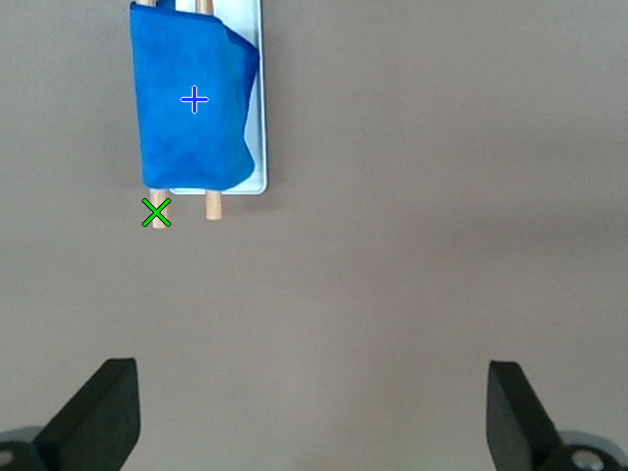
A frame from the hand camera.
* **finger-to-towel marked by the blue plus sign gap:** 14.9in
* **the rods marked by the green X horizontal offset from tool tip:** left 6.2in
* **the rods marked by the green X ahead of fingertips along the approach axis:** 13.8in
